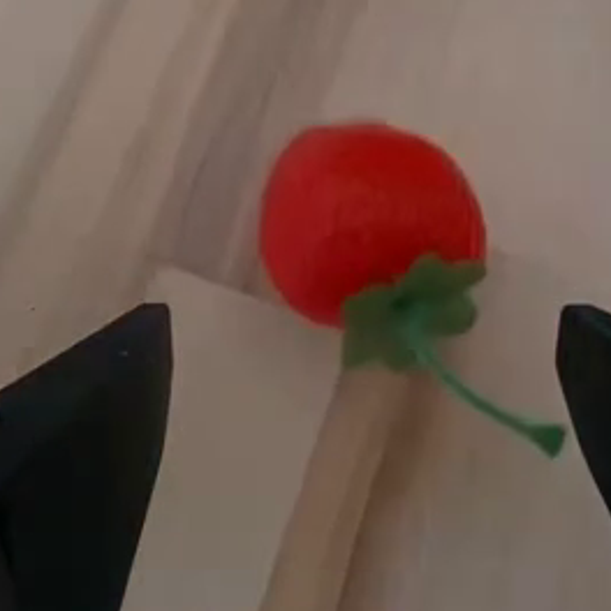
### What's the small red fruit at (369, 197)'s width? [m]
I'd estimate 0.037 meters.

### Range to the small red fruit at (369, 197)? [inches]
I'd estimate 4.8 inches.

